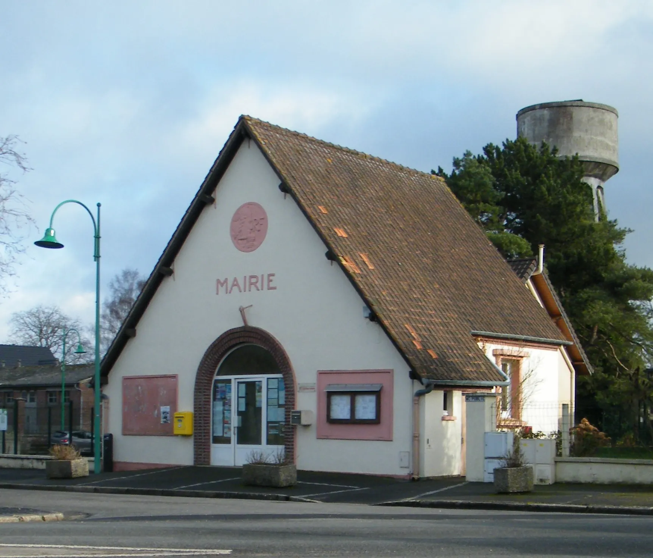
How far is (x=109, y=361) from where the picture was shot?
2786 centimetres

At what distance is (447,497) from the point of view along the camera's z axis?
1767cm

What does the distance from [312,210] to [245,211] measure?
240 centimetres

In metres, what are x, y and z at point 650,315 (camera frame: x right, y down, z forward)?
(13.24, 1.49, 40.97)

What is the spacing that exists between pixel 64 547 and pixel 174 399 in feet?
51.1

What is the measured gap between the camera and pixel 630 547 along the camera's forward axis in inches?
394

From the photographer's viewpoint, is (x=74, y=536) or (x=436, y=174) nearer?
(x=74, y=536)

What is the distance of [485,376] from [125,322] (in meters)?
10.4

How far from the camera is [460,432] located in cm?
2222

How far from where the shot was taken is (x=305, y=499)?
18219 millimetres

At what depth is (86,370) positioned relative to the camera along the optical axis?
55031 mm

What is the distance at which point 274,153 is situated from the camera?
79.7 ft

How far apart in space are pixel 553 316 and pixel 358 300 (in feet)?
31.3

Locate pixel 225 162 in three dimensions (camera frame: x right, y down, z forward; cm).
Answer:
(-254, -293, 2512)

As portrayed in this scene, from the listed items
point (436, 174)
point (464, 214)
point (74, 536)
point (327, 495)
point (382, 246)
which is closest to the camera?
point (74, 536)

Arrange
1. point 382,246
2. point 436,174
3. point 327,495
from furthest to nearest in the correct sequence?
point 436,174 → point 382,246 → point 327,495

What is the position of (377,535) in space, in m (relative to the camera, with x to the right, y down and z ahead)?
(0.57, 2.88, 11.25)

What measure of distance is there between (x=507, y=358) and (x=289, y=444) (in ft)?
19.9

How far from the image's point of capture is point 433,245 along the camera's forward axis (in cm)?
2608

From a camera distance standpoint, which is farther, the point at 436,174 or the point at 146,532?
the point at 436,174

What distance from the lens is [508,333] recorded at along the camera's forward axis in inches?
970

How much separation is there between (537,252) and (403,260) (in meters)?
18.8

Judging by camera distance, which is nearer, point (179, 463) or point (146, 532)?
point (146, 532)
